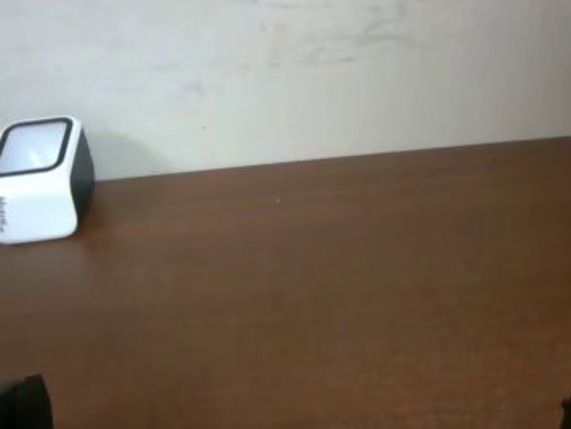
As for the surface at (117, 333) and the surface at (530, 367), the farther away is the surface at (117, 333).
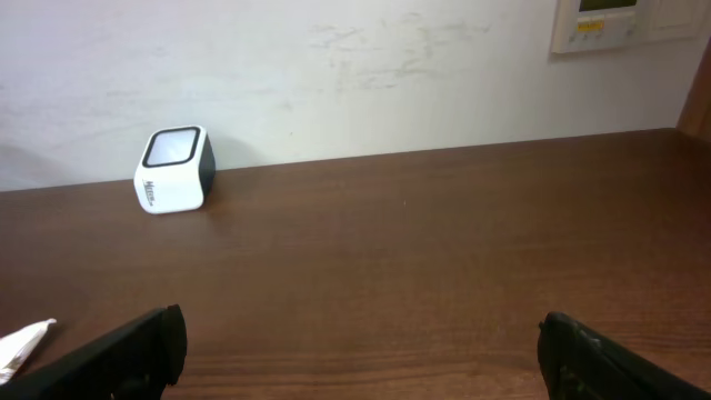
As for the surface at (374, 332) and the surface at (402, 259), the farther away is the surface at (402, 259).
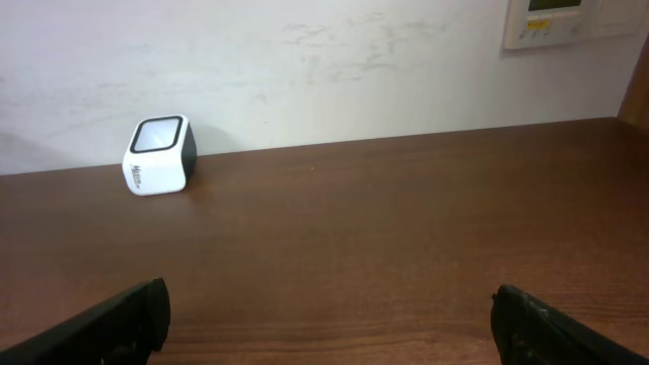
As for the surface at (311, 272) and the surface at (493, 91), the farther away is the surface at (493, 91).
